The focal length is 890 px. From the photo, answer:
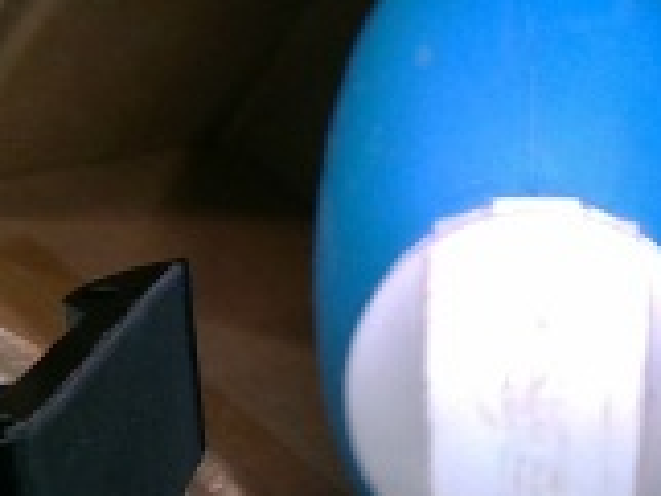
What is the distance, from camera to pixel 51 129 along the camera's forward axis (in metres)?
0.156

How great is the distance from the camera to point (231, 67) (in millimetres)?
235

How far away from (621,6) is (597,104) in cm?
1.6

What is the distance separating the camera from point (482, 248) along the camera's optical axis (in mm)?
71

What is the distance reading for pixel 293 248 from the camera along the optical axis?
0.752ft

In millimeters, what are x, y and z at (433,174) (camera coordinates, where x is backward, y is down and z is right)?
(-93, -8, 11)

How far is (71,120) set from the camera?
0.162m

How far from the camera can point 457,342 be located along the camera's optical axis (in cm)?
7.1

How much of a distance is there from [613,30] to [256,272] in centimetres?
11.5

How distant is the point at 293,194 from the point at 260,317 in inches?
3.75

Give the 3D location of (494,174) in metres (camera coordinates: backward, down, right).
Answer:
(-0.089, -0.007, 0.017)

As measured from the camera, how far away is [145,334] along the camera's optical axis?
3.56 inches

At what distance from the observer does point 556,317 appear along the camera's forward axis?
69 millimetres

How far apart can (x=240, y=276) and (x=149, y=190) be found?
0.090 feet

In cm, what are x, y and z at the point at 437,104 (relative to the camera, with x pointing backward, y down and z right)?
(-9.7, -1.6, 1.2)

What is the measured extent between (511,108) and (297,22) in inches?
7.03

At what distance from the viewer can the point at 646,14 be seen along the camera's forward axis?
101 mm
